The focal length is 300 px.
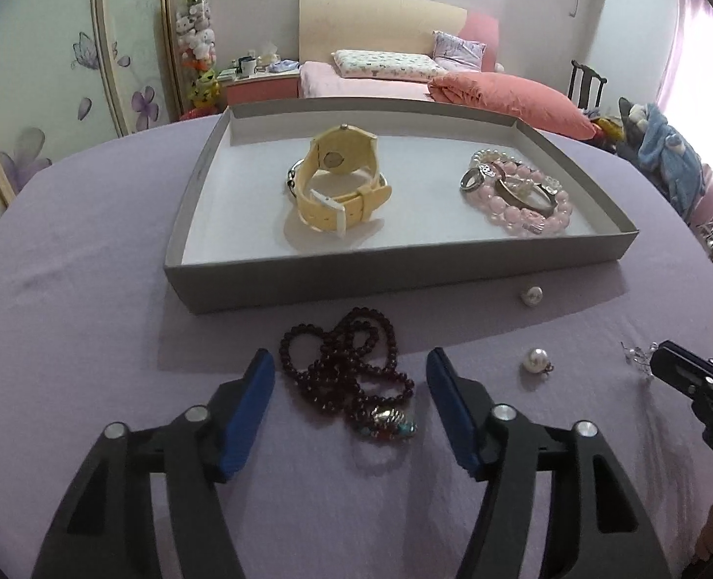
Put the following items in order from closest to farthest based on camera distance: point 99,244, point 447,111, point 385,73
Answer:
point 99,244 < point 447,111 < point 385,73

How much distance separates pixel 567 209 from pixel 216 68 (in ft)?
7.157

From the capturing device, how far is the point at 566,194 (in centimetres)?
19.6

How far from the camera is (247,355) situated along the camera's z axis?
127mm

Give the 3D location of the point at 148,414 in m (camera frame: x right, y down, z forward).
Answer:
(-0.093, 0.057, 0.103)

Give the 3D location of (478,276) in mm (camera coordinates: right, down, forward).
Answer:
(67, -7, 156)

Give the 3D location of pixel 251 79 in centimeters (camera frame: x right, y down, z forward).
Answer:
(-60.8, -122.2, 136.3)

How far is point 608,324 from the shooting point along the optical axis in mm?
149

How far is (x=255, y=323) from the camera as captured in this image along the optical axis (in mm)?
137

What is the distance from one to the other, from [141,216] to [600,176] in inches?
21.17

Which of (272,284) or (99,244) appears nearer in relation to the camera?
(272,284)

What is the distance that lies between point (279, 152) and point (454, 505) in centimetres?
26.7

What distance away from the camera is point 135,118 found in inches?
40.58

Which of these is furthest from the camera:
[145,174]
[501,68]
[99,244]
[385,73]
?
[501,68]

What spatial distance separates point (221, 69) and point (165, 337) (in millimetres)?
2163

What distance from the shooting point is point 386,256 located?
12.6 cm

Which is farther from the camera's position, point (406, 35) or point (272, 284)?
point (406, 35)

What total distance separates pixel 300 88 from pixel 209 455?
6.127 ft

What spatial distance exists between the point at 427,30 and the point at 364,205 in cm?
221.5

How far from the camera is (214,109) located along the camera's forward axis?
1491mm

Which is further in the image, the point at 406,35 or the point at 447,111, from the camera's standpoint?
the point at 406,35

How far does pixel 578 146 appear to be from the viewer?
366mm

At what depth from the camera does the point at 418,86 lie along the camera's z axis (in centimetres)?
136.8
